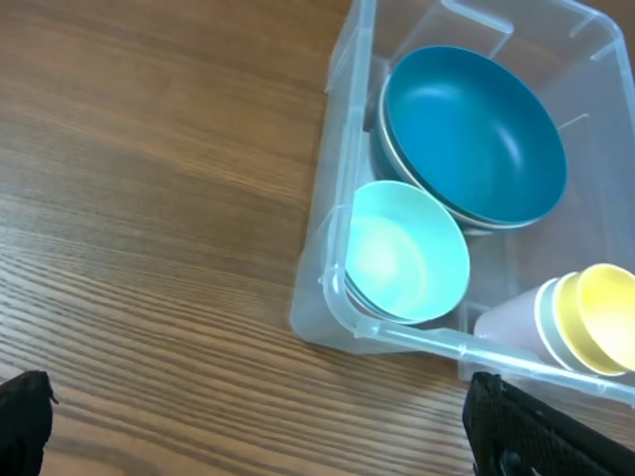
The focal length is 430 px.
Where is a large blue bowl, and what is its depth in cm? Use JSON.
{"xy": [470, 128], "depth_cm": 46.5}
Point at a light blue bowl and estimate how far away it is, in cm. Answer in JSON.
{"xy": [407, 257], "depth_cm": 39.4}
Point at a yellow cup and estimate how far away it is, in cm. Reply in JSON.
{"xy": [613, 321], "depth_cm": 29.7}
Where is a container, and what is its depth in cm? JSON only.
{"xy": [554, 40], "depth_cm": 45.0}
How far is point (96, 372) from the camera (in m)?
0.317
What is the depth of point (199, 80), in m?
0.440
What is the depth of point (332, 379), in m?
0.361
